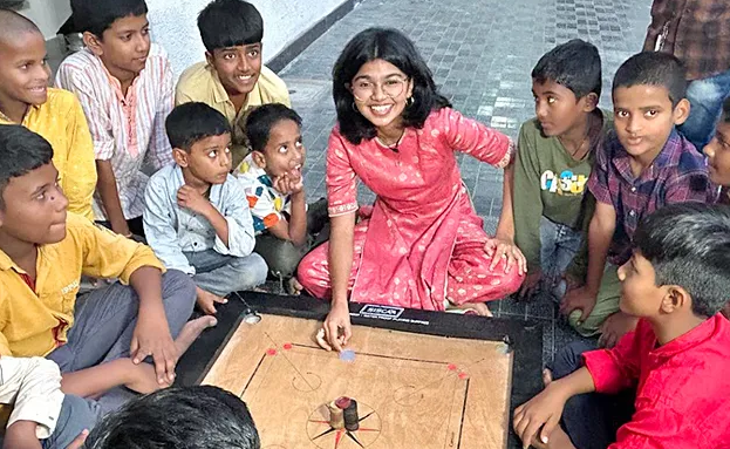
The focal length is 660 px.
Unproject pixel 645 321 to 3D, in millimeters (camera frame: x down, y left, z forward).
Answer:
(262, -755, 1782)

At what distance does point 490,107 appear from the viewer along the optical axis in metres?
4.89

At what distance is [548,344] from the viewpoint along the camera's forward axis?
2610 mm

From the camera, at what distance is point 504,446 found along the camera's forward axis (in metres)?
1.65

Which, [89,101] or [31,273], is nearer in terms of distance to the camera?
[31,273]

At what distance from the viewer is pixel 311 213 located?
317 centimetres

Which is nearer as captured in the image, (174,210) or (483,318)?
(483,318)

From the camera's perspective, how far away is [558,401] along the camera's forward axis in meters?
1.74

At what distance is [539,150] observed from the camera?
2.65 m

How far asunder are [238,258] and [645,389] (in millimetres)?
1704

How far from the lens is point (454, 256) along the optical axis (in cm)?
274

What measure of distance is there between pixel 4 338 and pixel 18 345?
143mm

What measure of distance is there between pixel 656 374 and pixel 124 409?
3.84 feet

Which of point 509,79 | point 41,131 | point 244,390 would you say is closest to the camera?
point 244,390

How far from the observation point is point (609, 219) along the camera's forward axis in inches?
99.3

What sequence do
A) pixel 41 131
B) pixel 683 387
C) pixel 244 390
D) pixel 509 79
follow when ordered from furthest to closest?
pixel 509 79
pixel 41 131
pixel 244 390
pixel 683 387

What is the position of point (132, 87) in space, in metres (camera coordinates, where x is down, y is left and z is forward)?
(-0.58, 0.99, 2.83)

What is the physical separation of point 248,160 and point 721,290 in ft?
6.24

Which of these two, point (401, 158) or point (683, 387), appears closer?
point (683, 387)

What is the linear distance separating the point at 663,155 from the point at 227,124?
160 cm

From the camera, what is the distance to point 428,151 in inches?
98.0

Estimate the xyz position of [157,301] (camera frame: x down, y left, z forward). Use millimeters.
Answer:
(249, 668, 2135)

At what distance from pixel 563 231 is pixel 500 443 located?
145cm
